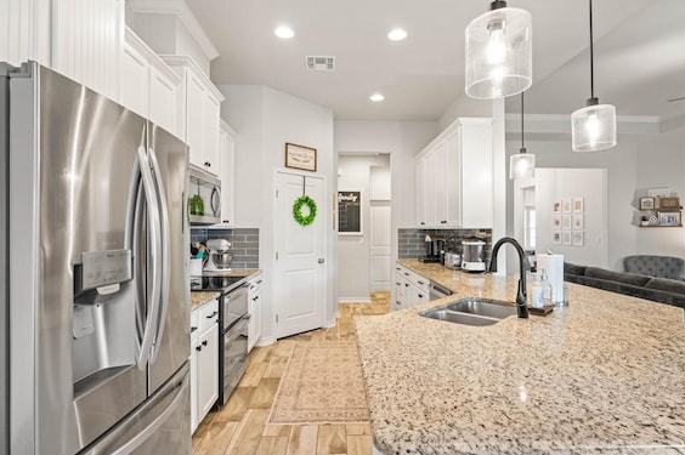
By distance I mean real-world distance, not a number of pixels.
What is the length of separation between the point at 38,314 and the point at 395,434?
0.89 m

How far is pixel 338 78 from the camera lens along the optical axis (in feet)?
13.3

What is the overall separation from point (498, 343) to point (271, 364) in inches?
111

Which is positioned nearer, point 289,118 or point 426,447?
point 426,447

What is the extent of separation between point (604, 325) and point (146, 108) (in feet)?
8.43

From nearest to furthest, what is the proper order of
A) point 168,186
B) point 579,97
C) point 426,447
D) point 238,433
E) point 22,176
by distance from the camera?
point 426,447, point 22,176, point 168,186, point 238,433, point 579,97

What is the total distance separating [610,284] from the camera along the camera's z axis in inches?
135

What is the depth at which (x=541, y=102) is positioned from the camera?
16.9ft

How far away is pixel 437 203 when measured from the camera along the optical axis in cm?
444

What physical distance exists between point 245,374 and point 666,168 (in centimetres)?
726

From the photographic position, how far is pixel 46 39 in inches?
52.9

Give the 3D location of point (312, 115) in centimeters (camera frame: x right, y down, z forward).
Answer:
(-38, -145, 487)

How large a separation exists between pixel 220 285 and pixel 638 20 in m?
3.97

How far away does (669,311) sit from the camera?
1.81m

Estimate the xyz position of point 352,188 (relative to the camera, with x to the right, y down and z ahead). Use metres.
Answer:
(0.21, -0.75, 7.23)

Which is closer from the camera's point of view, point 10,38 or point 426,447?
point 426,447

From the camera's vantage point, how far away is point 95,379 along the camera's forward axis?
1107 mm

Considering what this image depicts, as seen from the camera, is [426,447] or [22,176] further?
[22,176]

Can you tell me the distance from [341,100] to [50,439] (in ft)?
14.5

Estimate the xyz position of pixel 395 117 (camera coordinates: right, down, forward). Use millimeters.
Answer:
(769, -1593, 5396)

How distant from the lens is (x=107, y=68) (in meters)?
1.70

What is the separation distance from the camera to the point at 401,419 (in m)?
0.74

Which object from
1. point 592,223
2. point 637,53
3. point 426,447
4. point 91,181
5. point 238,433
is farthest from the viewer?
point 592,223
